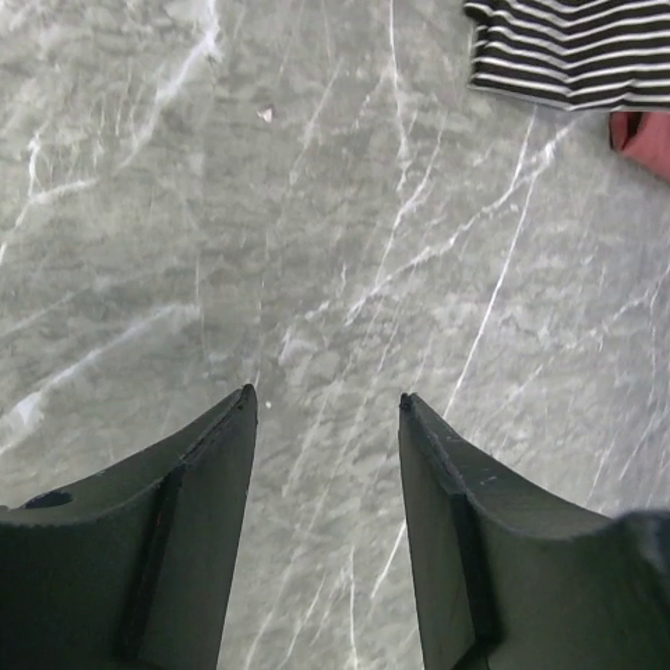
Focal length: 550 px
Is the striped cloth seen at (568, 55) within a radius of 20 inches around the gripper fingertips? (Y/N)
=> Y
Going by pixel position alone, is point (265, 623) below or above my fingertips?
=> below
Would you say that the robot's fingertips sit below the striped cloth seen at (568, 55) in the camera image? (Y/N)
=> Y
